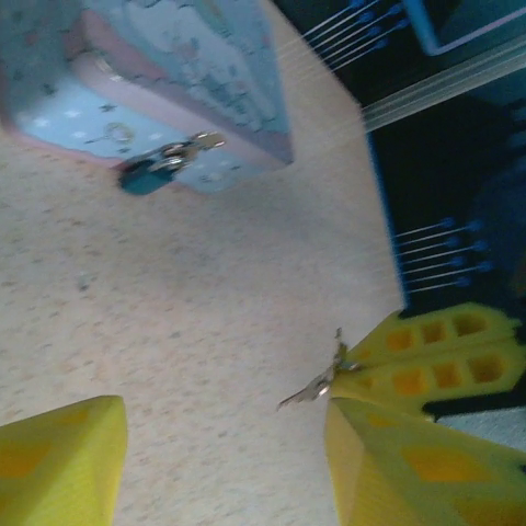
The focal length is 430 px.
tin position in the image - (186, 66)
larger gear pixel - larger gear not found
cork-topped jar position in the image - no cork-topped jar in this image
